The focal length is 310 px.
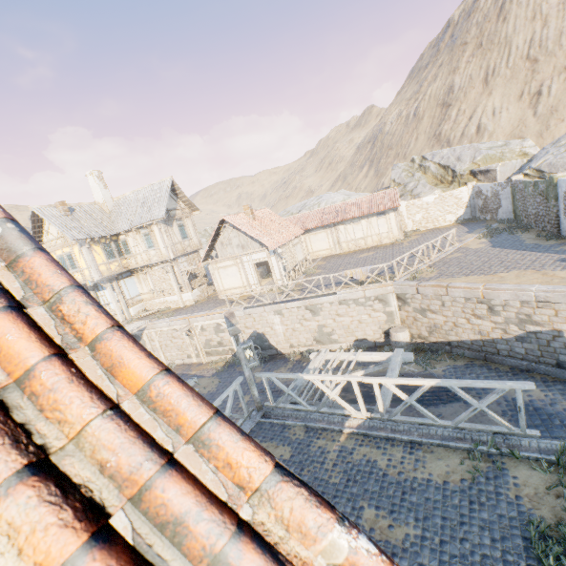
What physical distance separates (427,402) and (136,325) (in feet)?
62.4

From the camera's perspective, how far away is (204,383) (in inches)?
725

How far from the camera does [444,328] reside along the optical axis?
1425 cm

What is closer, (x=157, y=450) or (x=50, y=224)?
(x=157, y=450)

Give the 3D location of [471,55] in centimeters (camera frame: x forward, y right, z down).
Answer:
(5660, 3581, -4299)

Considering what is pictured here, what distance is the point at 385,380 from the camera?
6.43m

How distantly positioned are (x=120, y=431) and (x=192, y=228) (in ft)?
89.3

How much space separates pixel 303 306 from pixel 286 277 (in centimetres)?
385

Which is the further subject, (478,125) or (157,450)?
(478,125)

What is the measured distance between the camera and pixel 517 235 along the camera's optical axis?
18.4m

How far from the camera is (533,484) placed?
4.75m

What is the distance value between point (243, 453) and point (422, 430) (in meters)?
6.72

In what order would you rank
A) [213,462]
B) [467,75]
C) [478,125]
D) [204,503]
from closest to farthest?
1. [204,503]
2. [213,462]
3. [478,125]
4. [467,75]

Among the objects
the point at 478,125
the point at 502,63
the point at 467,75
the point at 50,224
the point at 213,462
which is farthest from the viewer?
the point at 467,75

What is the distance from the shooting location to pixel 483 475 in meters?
5.10

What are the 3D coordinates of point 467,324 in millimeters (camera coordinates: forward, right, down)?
(13266, 8100, 1803)

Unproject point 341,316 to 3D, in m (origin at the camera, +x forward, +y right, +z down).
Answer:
(17.24, 3.31, 1.89)

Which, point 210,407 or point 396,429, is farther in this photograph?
point 396,429

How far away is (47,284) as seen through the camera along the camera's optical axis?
1022 mm

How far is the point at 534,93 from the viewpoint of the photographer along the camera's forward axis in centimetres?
4227

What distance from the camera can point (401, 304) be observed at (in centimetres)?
1578

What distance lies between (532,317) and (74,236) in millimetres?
26239

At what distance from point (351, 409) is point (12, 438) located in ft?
23.9
